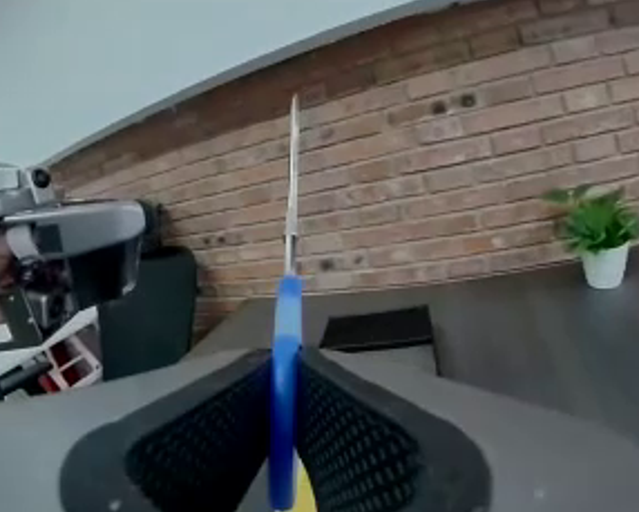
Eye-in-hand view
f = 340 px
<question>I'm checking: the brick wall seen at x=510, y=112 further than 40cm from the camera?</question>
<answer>Yes</answer>
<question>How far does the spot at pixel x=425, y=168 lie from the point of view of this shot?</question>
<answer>79.3cm</answer>
